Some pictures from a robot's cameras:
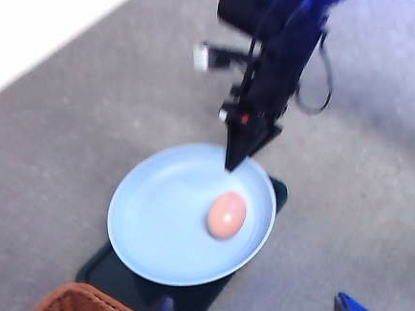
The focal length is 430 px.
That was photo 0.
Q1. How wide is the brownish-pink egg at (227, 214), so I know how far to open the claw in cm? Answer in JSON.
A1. {"value_cm": 4.8}

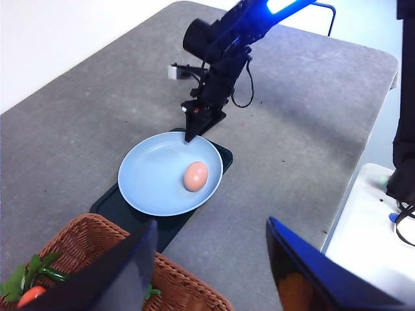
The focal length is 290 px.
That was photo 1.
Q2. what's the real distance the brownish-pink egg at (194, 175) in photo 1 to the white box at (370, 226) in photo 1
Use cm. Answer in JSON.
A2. {"value_cm": 32.2}

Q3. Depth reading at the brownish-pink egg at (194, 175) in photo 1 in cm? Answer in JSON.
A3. {"value_cm": 55.4}

